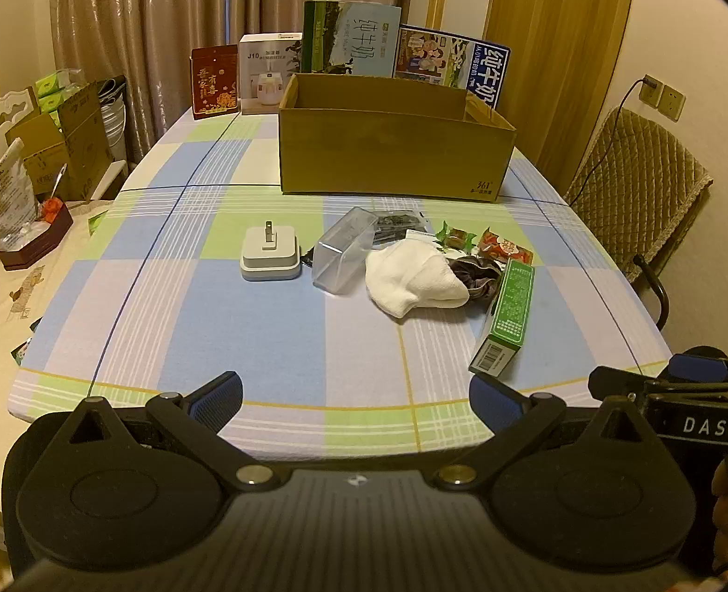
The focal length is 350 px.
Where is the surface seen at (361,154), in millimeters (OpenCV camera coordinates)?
(-3, -191, 441)

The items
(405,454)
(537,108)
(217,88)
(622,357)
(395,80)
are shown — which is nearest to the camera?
(405,454)

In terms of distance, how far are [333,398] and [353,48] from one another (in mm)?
693

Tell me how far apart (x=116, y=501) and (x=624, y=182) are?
1147 millimetres

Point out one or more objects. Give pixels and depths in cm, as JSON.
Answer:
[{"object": "open brown cardboard box", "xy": [394, 149], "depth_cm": 44.0}, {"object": "tabletop", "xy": [254, 331], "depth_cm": 31.3}, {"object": "white folded cloth", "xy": [415, 279], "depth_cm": 32.2}]

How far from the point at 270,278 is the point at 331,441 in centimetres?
18.4

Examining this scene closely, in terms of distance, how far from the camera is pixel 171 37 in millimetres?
1097

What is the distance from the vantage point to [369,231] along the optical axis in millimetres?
366

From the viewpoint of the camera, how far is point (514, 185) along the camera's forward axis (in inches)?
22.79

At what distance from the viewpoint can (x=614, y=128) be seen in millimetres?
758

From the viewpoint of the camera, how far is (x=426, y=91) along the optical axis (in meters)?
0.562

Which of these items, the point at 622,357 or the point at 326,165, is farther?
the point at 326,165

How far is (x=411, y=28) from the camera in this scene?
60.8cm

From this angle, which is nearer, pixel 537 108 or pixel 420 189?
pixel 420 189

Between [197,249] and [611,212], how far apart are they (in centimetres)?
106.4

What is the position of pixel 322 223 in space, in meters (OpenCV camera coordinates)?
(-0.054, -0.093, 0.440)

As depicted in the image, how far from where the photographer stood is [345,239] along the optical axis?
0.334 metres

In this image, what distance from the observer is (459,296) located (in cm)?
32.1
